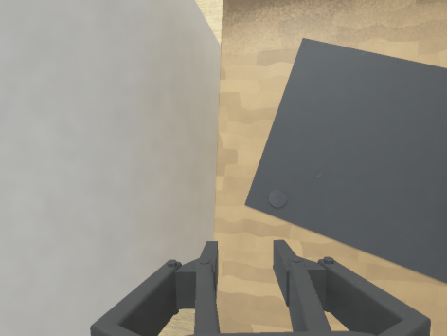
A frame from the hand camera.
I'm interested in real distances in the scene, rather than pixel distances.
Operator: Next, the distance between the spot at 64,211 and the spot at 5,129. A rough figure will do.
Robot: That's roughly 12 centimetres.
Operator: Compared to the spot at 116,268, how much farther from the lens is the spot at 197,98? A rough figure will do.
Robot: 34 centimetres farther.
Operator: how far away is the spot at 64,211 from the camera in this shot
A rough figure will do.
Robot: I'd estimate 35 centimetres.
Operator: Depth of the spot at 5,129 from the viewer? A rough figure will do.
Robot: It's about 27 centimetres away.
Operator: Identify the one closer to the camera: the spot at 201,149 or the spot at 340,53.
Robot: The spot at 340,53 is closest.
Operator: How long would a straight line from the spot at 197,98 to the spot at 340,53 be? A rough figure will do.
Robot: My estimate is 51 centimetres.
